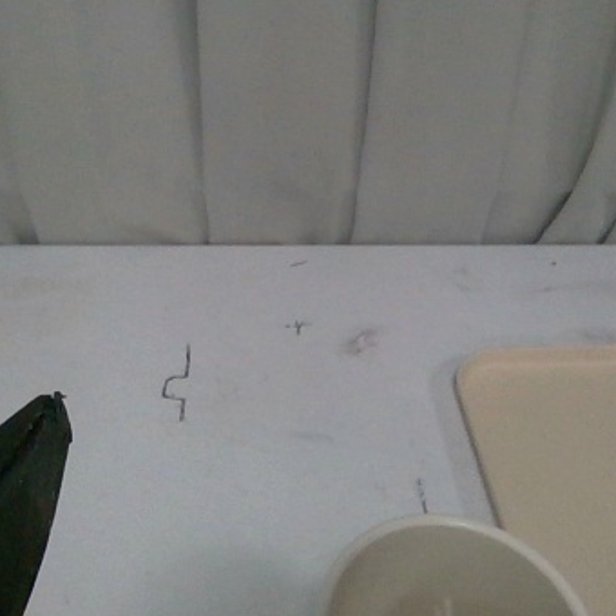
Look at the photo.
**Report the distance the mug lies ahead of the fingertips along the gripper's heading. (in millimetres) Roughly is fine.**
About 107 mm.

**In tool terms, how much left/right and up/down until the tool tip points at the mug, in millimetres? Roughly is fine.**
Right by 65 mm; down by 211 mm.

